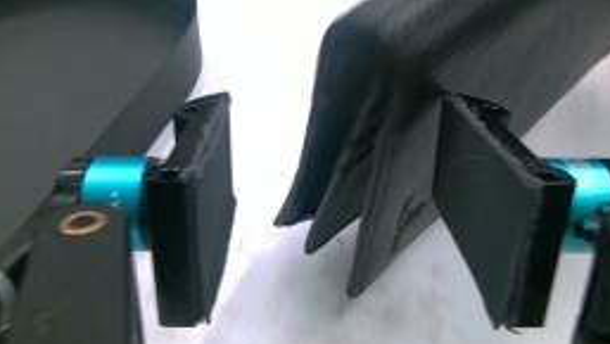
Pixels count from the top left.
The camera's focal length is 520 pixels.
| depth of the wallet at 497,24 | 4.4 inches |
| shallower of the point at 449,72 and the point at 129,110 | the point at 449,72 |
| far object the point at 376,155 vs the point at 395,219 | the point at 395,219 |
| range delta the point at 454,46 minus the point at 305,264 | -3.0 inches |
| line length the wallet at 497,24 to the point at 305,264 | 3.9 inches |
